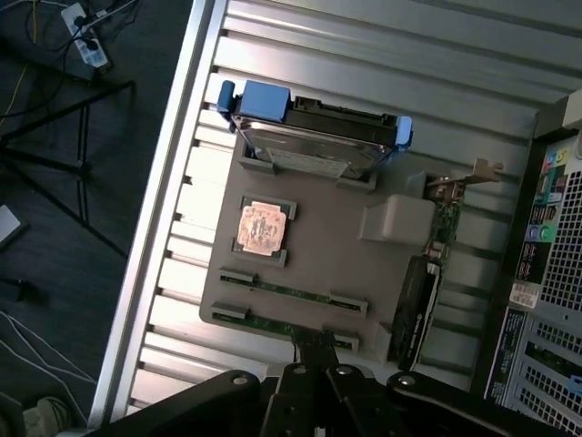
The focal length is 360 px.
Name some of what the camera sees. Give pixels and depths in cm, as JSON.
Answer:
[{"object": "grey holder", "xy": [314, 259], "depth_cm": 35.6}, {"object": "ram", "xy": [268, 320], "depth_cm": 35.2}]

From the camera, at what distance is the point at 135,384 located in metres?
0.37

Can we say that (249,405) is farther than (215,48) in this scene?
No

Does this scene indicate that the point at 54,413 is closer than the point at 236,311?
No

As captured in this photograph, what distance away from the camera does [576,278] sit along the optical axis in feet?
0.87

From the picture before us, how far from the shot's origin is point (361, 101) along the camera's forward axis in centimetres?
36.5

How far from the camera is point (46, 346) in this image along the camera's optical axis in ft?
4.00

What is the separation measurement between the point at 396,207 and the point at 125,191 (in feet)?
3.81

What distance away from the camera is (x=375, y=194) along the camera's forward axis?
356 millimetres

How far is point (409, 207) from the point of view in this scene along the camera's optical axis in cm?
21.9

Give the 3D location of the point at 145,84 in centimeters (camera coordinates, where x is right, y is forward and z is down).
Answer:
(-48.8, 120.6, -47.1)

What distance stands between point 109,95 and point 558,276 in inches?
50.40

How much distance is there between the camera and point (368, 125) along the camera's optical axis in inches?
8.32

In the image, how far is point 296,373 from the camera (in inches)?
4.17

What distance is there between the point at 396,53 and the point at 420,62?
1.02 inches

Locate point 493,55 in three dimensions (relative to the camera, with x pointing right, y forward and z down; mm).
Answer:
(206, 359, -170)

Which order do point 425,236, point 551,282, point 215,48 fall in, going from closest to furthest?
1. point 425,236
2. point 551,282
3. point 215,48

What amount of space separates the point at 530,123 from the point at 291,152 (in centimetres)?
26.2
